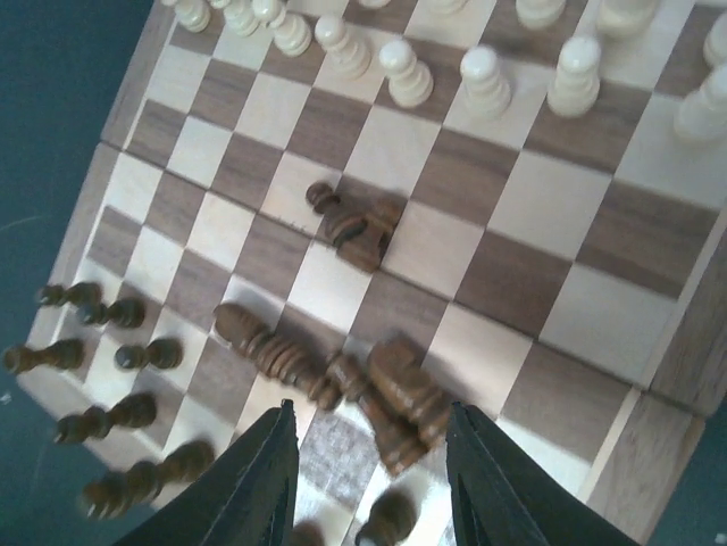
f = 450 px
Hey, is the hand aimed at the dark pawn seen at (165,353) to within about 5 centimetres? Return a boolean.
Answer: false
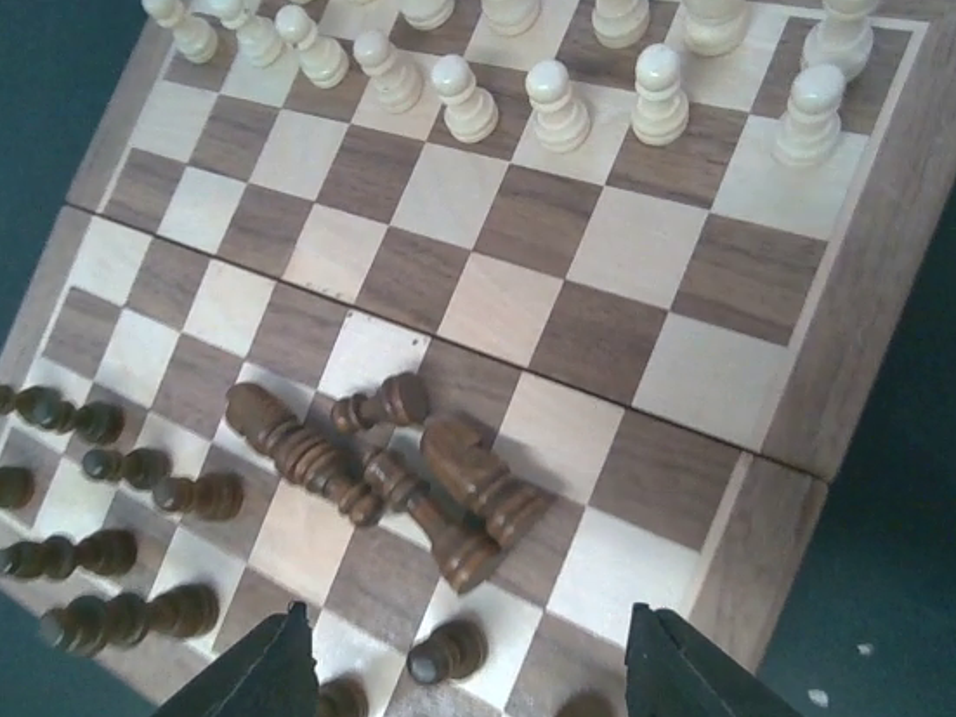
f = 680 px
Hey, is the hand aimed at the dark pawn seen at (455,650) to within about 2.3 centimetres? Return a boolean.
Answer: false
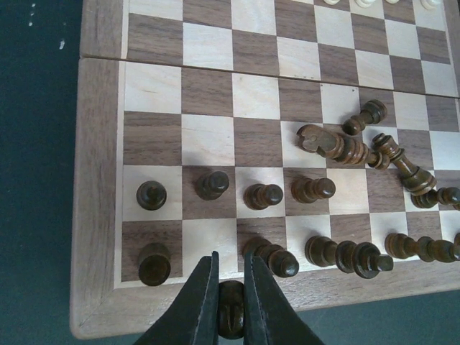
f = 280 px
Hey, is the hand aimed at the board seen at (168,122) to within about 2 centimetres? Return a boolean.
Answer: false
